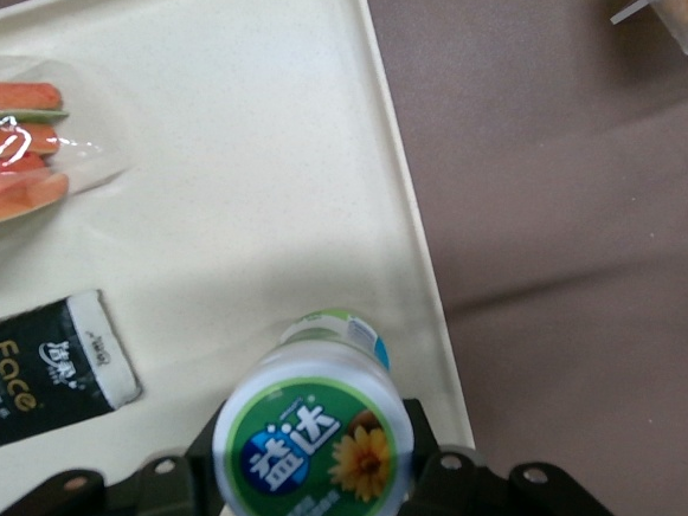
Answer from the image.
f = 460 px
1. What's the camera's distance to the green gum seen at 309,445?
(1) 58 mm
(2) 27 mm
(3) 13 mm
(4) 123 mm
4
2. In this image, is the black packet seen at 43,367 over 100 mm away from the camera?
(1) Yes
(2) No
1
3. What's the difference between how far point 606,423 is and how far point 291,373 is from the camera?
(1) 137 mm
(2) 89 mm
2
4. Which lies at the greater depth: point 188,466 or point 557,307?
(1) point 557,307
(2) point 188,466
1
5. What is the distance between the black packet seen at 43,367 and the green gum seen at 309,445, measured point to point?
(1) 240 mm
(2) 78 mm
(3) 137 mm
3
